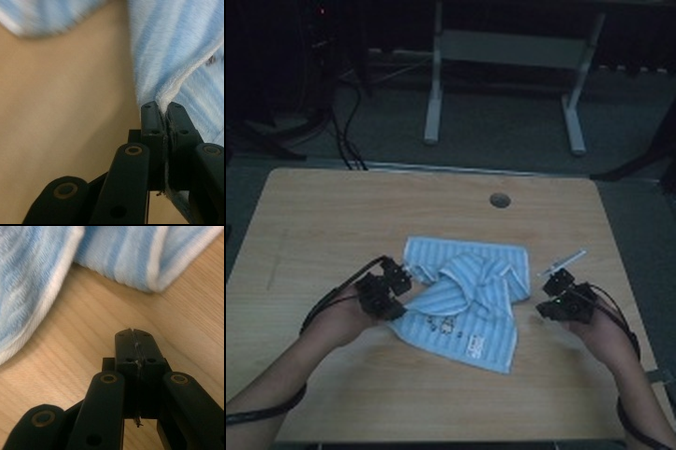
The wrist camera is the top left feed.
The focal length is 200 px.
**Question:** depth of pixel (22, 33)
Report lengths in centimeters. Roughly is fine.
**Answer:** Around 16 centimeters.

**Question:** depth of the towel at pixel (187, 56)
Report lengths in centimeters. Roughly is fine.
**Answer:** Around 13 centimeters.

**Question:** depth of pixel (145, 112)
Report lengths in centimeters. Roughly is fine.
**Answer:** Around 10 centimeters.

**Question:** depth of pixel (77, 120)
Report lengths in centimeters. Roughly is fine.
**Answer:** Around 15 centimeters.

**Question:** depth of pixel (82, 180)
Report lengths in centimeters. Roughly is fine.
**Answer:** Around 6 centimeters.

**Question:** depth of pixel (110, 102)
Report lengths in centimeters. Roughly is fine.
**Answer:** Around 15 centimeters.

